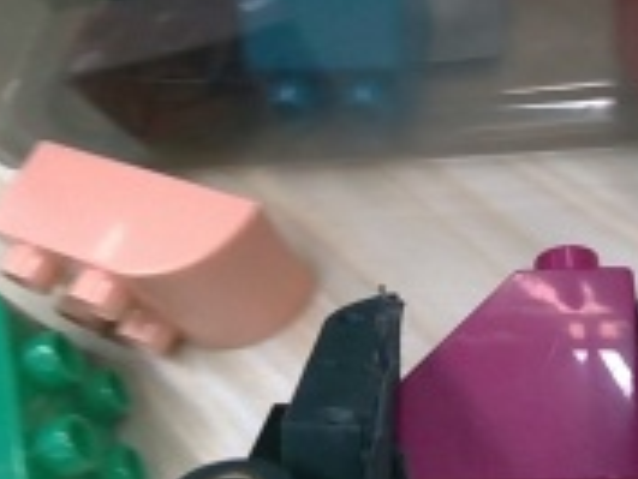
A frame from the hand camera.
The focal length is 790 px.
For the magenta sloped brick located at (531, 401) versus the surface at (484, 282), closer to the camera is the magenta sloped brick located at (531, 401).
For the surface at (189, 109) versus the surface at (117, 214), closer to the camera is the surface at (117, 214).
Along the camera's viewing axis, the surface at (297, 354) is 6.0 inches out.
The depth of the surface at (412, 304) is 5.9 inches.
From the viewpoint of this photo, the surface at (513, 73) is 6.0 inches away.
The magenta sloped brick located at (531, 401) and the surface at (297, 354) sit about 2.6 inches from each other.
